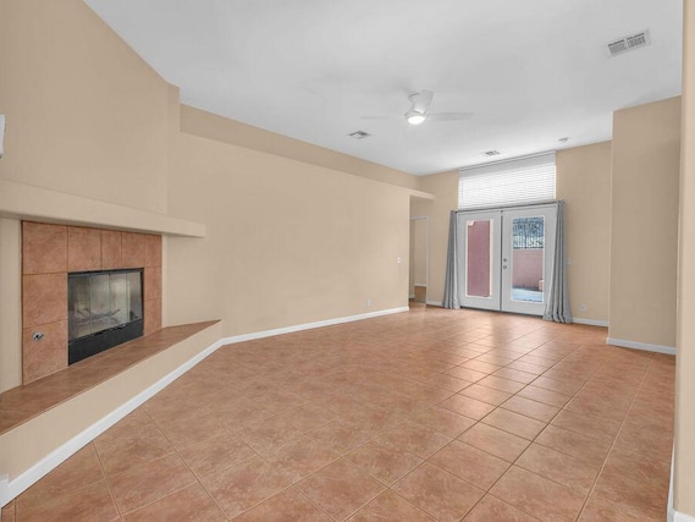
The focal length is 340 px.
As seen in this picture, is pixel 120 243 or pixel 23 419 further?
pixel 120 243

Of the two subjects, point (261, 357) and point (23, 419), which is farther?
point (261, 357)

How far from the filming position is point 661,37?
321cm

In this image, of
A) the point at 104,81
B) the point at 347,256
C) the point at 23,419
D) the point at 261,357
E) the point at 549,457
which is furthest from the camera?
the point at 347,256

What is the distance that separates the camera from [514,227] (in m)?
7.27

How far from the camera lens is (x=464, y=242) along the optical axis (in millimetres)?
7980

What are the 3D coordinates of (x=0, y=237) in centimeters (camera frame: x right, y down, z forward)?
(-227, -15, 213)

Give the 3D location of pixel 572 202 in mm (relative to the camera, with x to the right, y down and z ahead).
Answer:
(4151, -1085, 6533)

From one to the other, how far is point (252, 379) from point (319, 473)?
1614 mm

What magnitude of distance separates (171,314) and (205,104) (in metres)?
2.80

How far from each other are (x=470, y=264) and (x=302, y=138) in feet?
15.5

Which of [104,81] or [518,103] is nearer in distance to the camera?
[104,81]

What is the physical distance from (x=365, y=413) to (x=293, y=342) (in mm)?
2235

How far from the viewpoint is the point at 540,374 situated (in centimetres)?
367

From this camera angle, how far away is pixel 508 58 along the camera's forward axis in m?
3.51

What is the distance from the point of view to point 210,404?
279cm

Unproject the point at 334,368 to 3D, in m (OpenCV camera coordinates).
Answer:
(-0.16, 1.18, 3.73)

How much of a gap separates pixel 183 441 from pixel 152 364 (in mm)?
990

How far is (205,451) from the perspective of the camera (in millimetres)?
2115

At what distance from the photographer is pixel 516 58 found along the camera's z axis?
352 centimetres

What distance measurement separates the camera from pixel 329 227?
5.88 meters

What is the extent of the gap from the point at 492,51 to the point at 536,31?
1.29ft

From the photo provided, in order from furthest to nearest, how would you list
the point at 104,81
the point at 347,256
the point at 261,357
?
the point at 347,256, the point at 261,357, the point at 104,81
